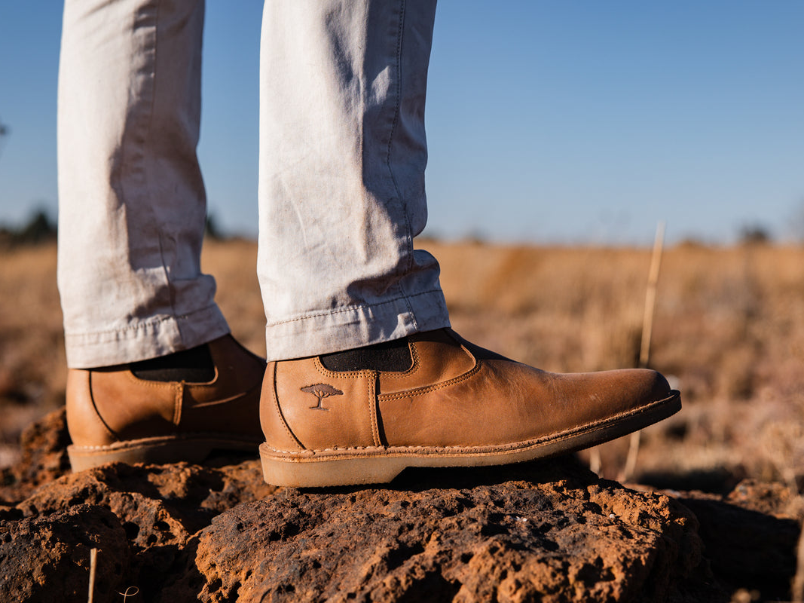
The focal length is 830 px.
A gripper closing on the tan leather chelsea boot at pixel (439, 411) needs an opening of about 91 mm.
The object referred to as the tan leather chelsea boot at pixel (439, 411) is roughly 286 mm long.
At its longest, the boot sole at pixel (439, 457) measures roughly 291 mm.
